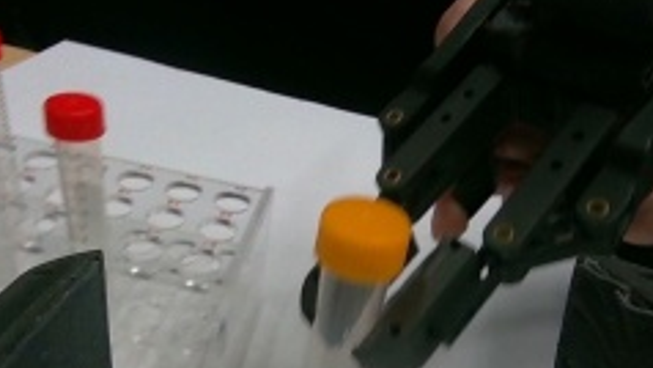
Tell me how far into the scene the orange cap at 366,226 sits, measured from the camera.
132 millimetres from the camera.
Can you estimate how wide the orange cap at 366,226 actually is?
Something like 21 millimetres.
